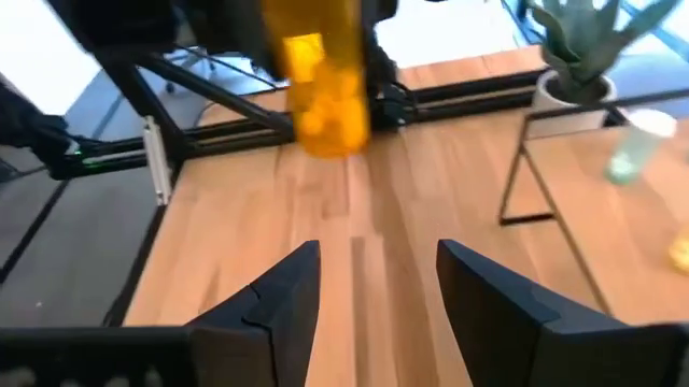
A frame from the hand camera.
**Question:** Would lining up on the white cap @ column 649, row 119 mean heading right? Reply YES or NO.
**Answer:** YES

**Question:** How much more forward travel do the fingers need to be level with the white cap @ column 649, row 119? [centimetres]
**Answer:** 17.1

